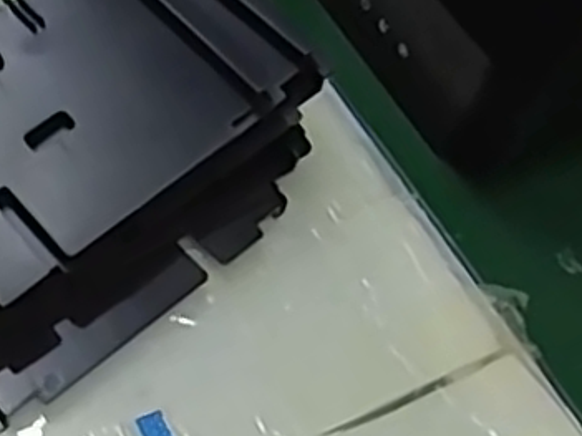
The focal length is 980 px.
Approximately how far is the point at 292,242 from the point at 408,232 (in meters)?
0.057

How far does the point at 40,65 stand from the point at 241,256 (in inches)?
5.14

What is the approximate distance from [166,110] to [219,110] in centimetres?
2.4

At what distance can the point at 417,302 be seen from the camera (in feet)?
1.578

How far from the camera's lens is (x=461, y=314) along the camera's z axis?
48.2 centimetres

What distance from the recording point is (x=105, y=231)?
1.339ft

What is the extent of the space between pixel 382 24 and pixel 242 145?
0.439 feet

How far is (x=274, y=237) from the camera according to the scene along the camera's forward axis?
18.90 inches

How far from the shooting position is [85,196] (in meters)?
0.415

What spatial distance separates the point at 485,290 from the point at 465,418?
0.228 ft

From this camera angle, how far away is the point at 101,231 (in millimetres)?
408

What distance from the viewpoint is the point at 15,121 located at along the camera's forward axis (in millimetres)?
424

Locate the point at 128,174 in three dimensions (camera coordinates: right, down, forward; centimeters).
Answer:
(-7.0, -1.9, 42.2)

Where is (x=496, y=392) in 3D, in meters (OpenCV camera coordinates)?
(0.086, 0.076, 0.464)

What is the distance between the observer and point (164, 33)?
1.505 ft

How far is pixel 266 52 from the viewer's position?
0.459 m

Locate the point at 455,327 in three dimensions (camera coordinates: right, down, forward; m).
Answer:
(0.071, 0.049, 0.478)

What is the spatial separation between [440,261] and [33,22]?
0.735ft
